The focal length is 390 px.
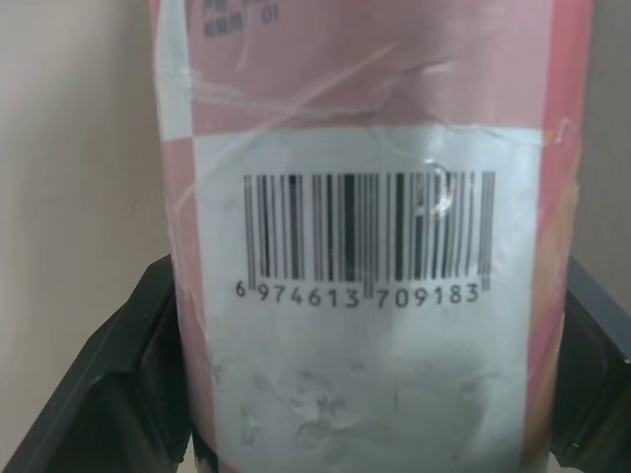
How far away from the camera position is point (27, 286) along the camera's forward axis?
0.348 feet

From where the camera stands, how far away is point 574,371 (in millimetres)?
61

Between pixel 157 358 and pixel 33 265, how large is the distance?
0.072 metres

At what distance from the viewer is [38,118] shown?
116 millimetres

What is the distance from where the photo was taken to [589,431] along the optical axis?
60mm

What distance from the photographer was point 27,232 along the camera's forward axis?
110 millimetres

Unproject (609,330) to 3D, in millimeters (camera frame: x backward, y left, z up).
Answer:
(-57, -44, -14)

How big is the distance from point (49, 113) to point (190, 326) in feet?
0.328

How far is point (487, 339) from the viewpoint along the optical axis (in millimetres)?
52

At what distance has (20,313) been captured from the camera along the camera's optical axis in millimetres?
104

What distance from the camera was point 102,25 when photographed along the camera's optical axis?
12.1cm

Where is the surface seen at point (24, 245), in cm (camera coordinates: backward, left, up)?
(-10.9, 8.3, -0.3)

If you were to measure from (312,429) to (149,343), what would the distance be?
28 millimetres

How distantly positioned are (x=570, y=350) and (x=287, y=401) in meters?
0.046

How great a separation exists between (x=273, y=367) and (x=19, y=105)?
121mm

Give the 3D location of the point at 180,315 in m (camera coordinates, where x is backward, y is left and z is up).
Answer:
(-0.058, 0.020, -0.012)

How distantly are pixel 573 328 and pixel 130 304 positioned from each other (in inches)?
2.83

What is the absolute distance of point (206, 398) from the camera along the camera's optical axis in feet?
0.187
